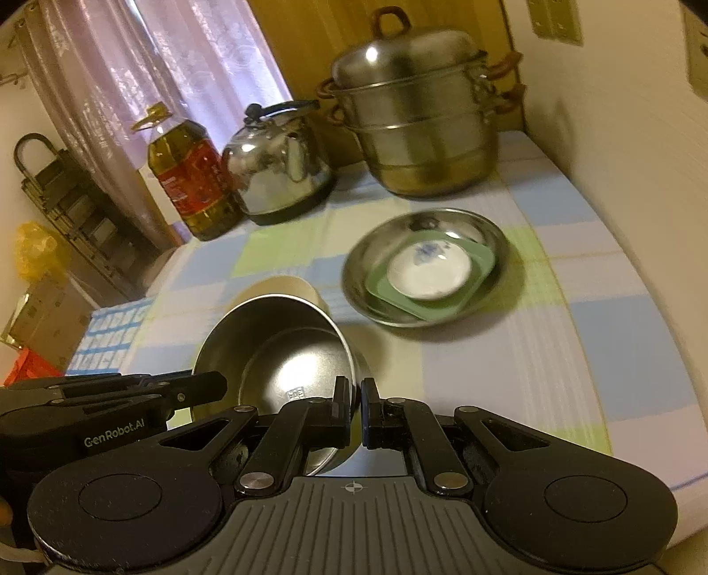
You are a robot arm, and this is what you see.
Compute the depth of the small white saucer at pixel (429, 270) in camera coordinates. Its depth is about 42.5 centimetres.
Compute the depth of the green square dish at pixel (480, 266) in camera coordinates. Its depth is about 39.4 centimetres.
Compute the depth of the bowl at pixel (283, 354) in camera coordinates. Its depth is about 20.7 centimetres.
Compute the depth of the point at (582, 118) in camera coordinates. Its depth is about 35.5 centimetres.
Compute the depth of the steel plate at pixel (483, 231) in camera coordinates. Its depth is about 40.6 centimetres.
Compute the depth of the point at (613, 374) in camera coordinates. Its depth is about 24.9 centimetres.
